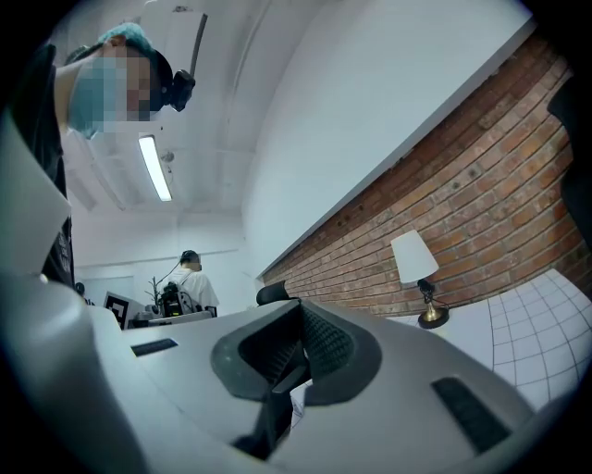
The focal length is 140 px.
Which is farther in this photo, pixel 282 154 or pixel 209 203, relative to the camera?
pixel 209 203

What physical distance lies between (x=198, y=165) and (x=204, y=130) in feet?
2.102

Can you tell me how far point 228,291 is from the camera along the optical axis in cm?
261.3

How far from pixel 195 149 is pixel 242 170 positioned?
0.858 metres

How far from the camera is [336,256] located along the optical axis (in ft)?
3.229

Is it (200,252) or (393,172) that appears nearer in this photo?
(393,172)

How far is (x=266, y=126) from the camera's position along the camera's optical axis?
1.510m

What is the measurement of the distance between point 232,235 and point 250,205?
3.531 feet

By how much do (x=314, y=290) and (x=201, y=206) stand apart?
3.012 meters

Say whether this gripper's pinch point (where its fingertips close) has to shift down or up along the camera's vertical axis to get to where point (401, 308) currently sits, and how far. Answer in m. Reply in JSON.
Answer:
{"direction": "down", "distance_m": 0.337}

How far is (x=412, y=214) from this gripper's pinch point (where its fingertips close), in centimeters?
68.6

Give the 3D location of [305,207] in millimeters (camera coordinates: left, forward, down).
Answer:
(-39, 998, -187)

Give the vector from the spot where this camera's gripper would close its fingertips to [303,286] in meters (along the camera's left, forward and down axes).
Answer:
(-0.044, 1.298, 0.496)

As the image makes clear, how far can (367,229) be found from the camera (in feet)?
2.461

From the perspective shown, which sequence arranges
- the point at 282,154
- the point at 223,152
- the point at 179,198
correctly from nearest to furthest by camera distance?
the point at 282,154, the point at 223,152, the point at 179,198

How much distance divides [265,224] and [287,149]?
0.955 m

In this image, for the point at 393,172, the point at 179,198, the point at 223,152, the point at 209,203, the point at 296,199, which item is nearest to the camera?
the point at 393,172

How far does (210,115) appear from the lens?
124.7 cm

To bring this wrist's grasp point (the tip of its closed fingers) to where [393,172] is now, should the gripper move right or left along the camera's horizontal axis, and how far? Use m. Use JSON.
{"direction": "right", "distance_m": 0.463}

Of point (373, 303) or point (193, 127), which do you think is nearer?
point (373, 303)

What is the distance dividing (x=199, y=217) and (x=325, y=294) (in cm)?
320.1

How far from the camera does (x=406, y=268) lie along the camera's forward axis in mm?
444

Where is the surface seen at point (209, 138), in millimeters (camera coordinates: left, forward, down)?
(1260, 1523, -1325)

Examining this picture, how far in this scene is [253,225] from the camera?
2340mm

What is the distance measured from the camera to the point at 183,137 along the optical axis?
1338mm

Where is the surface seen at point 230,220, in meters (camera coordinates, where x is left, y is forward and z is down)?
(1.676, 3.168, -0.314)

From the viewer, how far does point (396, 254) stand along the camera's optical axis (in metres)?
0.495
